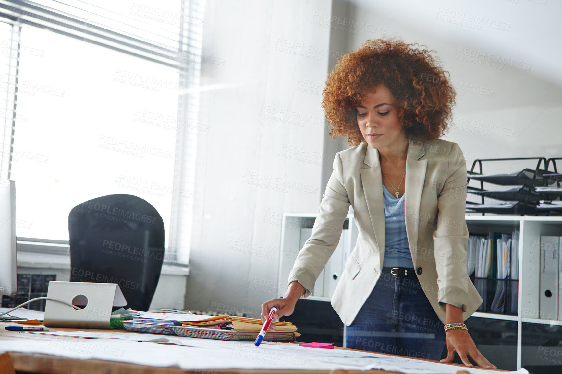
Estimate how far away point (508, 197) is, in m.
2.164
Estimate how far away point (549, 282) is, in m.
2.051
